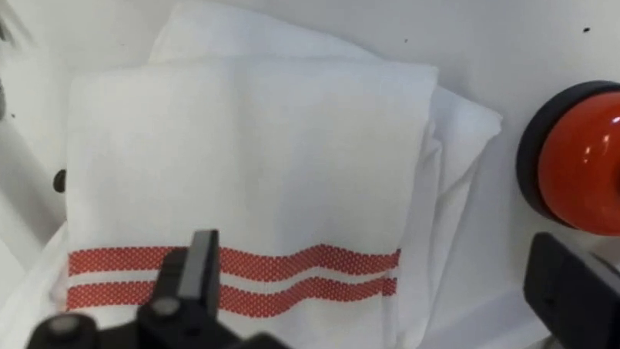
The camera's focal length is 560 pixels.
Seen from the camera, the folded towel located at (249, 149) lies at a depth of 21 centimetres.
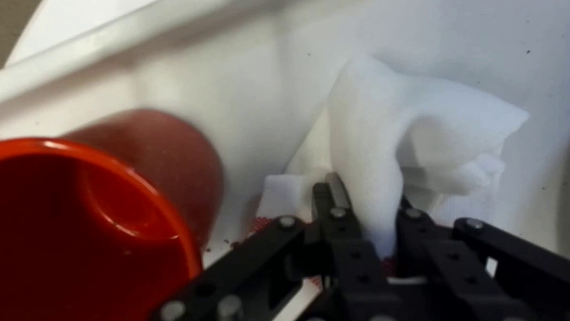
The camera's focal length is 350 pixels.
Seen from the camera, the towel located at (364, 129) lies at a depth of 14 centimetres.
